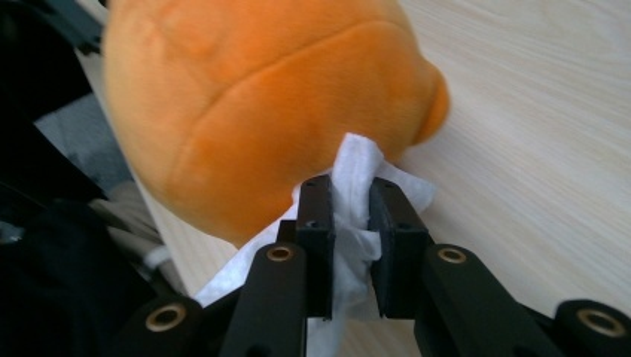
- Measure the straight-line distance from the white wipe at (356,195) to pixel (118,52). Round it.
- 9 centimetres.
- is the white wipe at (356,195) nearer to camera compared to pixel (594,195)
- Yes.
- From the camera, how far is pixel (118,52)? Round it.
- 11 centimetres.
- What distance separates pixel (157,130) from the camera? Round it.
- 11 centimetres.
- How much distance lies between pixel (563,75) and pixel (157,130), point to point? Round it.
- 18 centimetres.
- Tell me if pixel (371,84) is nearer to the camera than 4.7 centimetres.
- No.
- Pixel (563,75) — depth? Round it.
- 16 centimetres.
